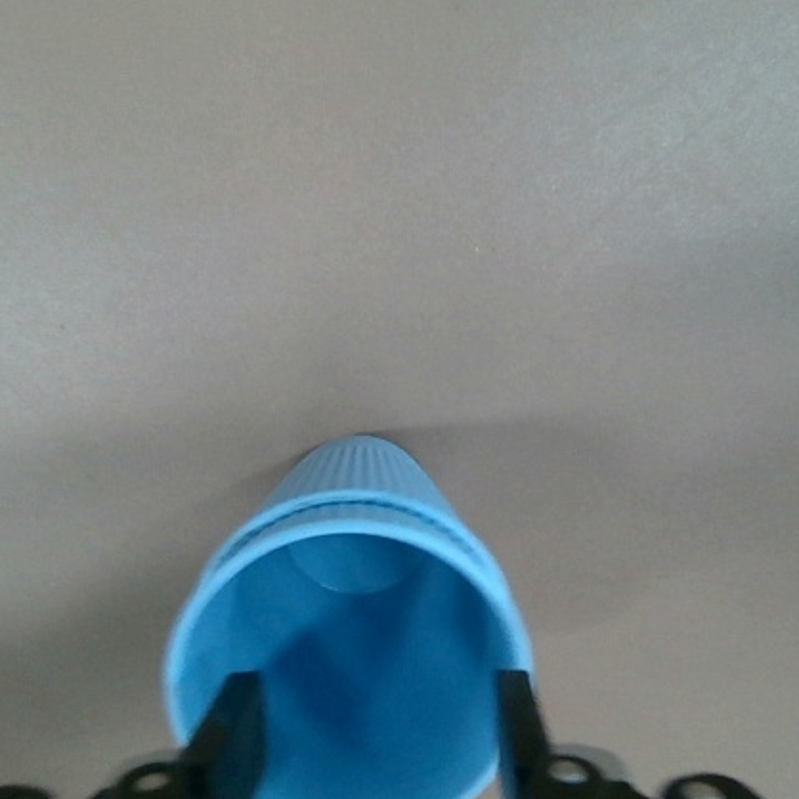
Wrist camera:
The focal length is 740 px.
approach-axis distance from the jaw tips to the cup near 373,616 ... 3.7in
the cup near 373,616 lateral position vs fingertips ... Left: 0.3in
